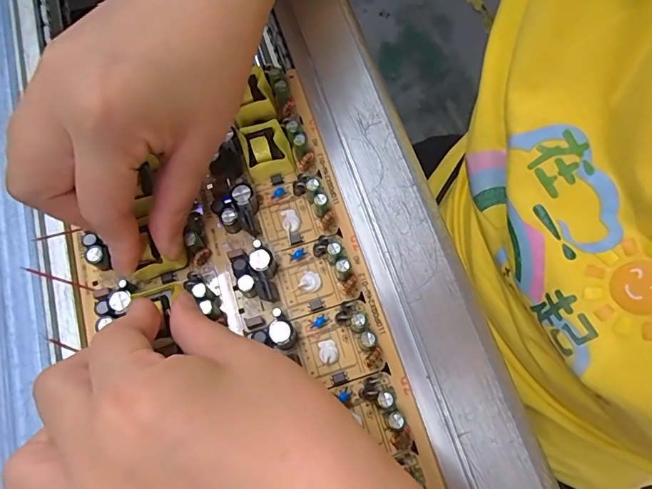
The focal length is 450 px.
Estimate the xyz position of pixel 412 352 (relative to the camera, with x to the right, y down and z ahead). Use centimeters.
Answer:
(4.3, 5.3, 22.1)

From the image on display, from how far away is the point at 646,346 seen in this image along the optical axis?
8.79 inches

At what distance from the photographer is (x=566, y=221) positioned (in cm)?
25.0

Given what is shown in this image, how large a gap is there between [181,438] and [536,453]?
16.1 centimetres

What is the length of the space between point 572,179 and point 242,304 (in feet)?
0.637

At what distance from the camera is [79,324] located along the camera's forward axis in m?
0.231

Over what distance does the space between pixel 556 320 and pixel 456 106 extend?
3.392 feet

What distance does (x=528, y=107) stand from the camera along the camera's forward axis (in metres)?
0.252

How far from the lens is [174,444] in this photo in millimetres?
129

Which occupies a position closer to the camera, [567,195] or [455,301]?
[455,301]

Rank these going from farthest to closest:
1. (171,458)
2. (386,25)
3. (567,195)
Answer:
(386,25)
(567,195)
(171,458)

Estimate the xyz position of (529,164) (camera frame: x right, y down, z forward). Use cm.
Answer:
(11.6, -4.6, 25.6)

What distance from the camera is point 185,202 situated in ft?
0.685

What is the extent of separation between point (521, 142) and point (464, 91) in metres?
1.020

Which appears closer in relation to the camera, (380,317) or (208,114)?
(208,114)

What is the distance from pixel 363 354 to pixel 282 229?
0.262 feet

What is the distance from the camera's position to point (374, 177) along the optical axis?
244mm

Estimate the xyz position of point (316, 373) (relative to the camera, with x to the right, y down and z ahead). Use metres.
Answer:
(-0.005, 0.064, 0.224)

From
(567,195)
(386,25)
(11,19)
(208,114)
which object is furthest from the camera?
(386,25)

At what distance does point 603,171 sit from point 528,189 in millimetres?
38

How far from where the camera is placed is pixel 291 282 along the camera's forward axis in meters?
0.238

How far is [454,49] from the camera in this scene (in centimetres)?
122.8

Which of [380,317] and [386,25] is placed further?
[386,25]
